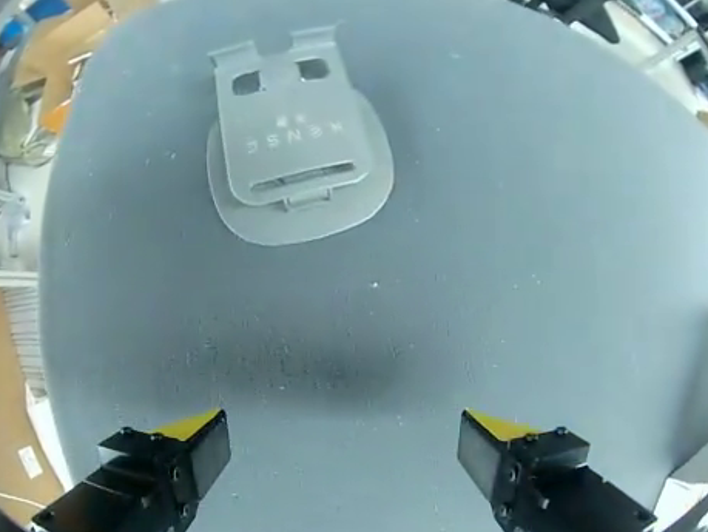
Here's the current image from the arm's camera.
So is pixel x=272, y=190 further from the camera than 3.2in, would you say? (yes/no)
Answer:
yes
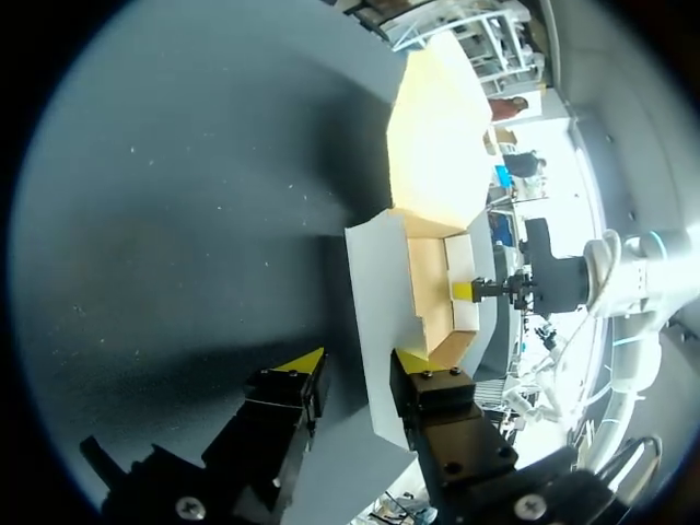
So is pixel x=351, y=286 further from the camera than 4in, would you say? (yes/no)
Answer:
yes
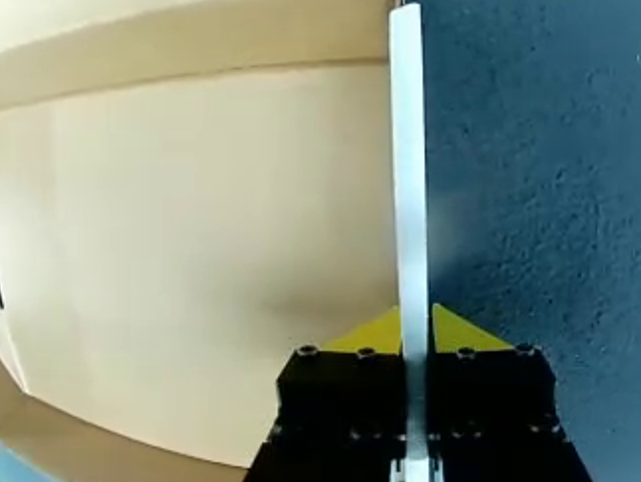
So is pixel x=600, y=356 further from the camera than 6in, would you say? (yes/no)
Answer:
no
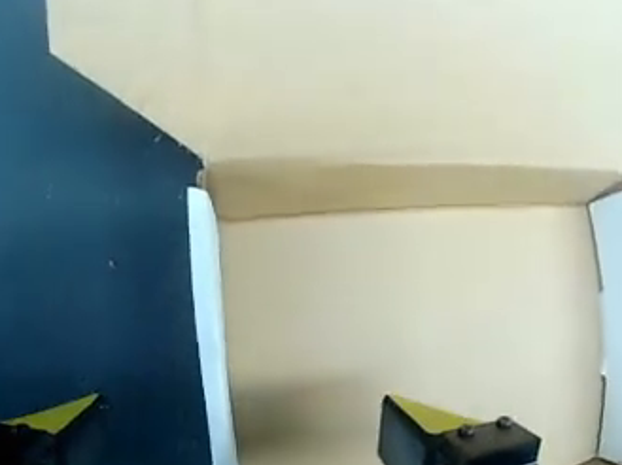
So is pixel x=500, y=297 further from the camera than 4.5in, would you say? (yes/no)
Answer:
yes
